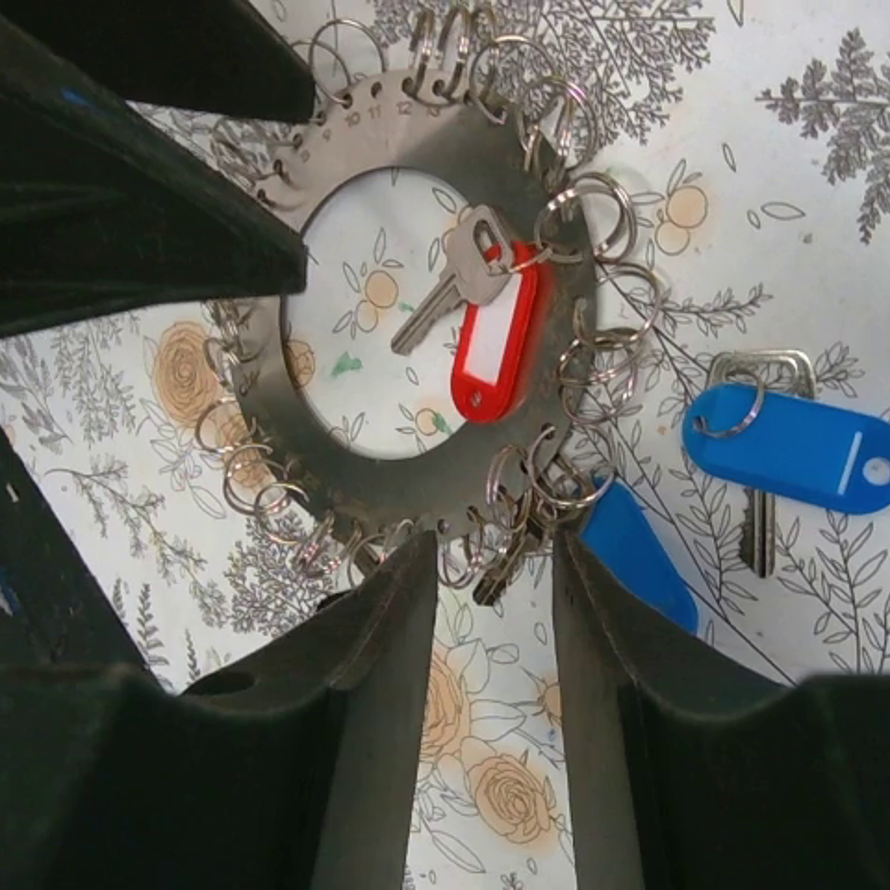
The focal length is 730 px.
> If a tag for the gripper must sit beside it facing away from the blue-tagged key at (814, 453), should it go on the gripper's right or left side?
left
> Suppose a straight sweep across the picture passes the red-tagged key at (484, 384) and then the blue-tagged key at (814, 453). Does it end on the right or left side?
right
